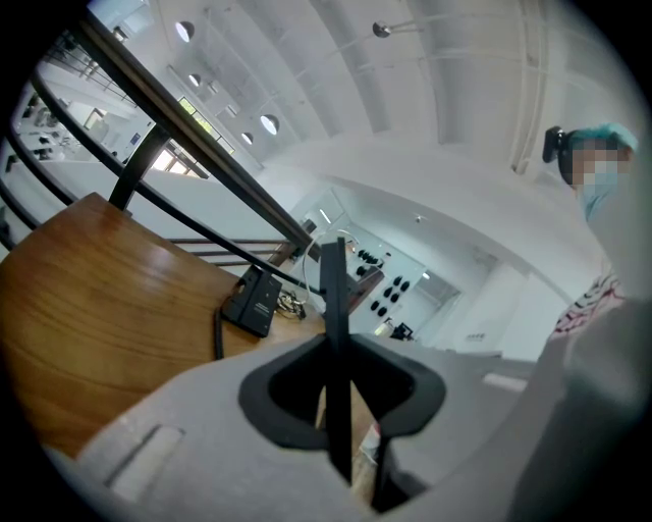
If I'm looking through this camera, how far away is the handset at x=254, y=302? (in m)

From the viewpoint of this photo, the handset at x=254, y=302 is 0.368 m away.

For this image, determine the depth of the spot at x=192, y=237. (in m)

Measured from the camera, the spot at x=192, y=237 is 1.403 m away.

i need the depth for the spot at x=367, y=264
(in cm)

The spot at x=367, y=264 lies at roughly 358.9 cm from the camera.

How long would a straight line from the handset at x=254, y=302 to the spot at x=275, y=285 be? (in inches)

From the handset at x=254, y=302 to the spot at x=275, y=285 it is 4.3 in.

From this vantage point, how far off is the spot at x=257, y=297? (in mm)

The spot at x=257, y=297 appears at a camera distance of 386 mm.

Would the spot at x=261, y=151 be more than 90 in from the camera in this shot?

Yes.

